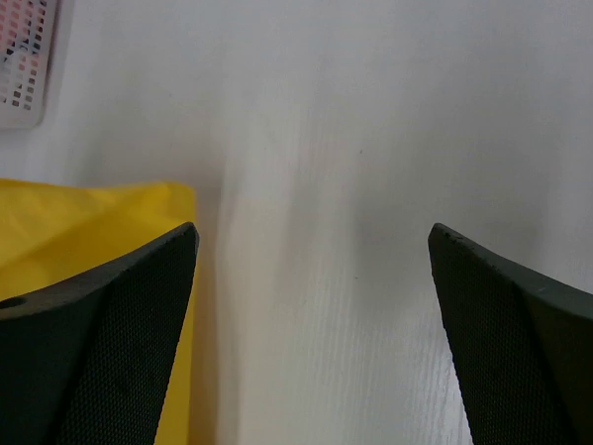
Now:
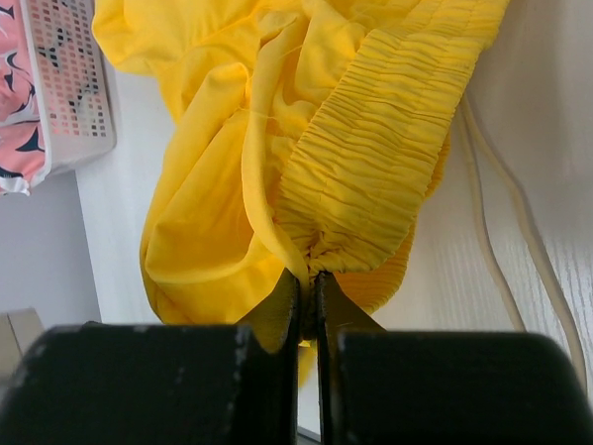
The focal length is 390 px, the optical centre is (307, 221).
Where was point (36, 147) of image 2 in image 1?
out of view
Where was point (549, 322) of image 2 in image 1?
out of view
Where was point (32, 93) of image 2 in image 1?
out of view
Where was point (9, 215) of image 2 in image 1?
out of view
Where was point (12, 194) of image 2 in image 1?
out of view
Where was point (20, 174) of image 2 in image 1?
out of view
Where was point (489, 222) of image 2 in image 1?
out of view
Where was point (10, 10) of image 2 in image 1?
out of view
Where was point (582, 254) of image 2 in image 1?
out of view
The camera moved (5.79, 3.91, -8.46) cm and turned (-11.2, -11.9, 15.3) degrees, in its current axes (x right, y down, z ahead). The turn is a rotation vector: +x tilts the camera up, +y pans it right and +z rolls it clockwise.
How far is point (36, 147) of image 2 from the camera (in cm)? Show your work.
In image 1: out of view, so can't triangulate
Depth ≈ 57.6 cm
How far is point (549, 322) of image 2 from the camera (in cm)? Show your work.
In image 1: out of view, so can't triangulate
Depth ≈ 23.8 cm
